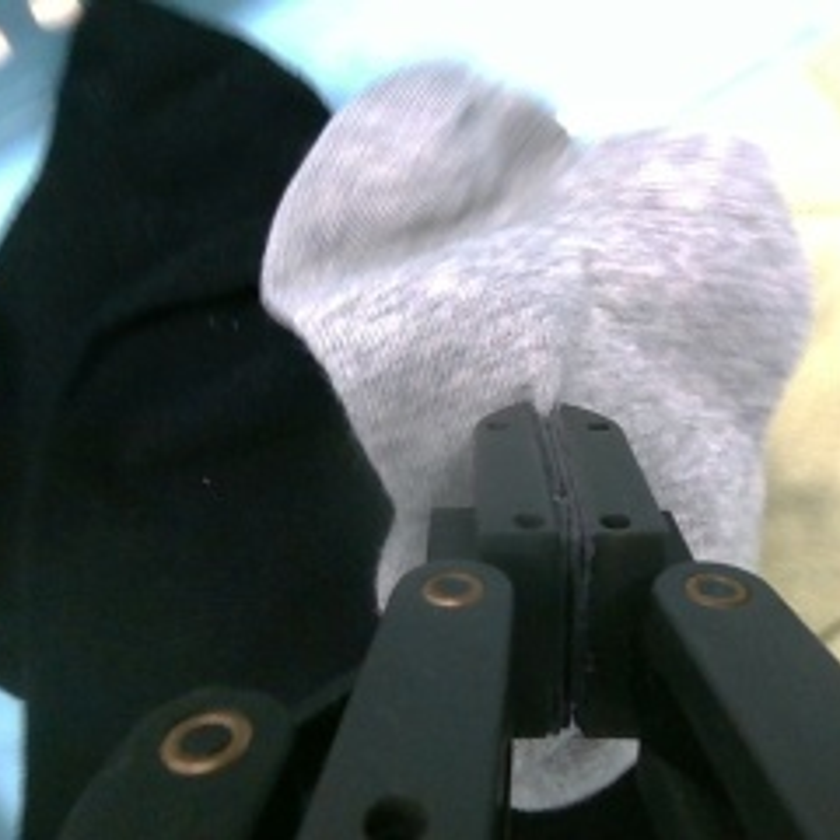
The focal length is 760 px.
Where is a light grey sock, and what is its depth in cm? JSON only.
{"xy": [509, 267], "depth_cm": 10.9}
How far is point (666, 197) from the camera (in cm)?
11.5
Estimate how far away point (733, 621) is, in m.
0.067
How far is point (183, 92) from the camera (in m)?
0.145
